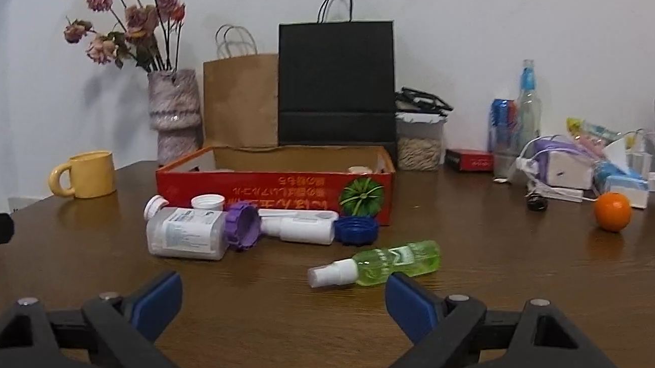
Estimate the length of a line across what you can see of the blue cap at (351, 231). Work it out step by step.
Real span ~ 5.1 cm
Edges: (334, 231), (378, 231)
Span in the image = 378 - 334 = 44 px
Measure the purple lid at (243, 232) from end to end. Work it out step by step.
Real span ~ 5.4 cm
Edges: (243, 202), (243, 250)
Span in the image = 250 - 202 = 48 px
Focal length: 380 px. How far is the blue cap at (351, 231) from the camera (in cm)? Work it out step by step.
Distance = focal length * real span / span in the image = 380 * 5.1 / 44 = 44.0 cm
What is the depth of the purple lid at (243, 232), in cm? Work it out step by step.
Distance = focal length * real span / span in the image = 380 * 5.4 / 48 = 42.8 cm
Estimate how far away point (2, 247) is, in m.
0.422
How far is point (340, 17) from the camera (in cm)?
82.8
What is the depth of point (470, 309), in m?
0.084
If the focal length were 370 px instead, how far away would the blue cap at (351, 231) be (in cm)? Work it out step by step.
Distance = focal length * real span / span in the image = 370 * 5.1 / 44 = 42.9 cm
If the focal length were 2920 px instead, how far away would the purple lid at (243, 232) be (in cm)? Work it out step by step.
Distance = focal length * real span / span in the image = 2920 * 5.4 / 48 = 328.5 cm
